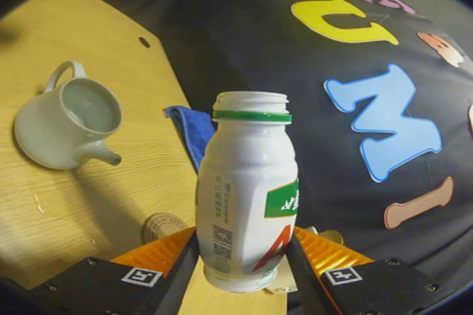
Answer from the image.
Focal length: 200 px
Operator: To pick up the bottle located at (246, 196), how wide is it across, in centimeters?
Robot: Looks like 5.4 cm.
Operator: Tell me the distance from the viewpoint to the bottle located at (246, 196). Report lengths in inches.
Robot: 3.6 in, roughly.
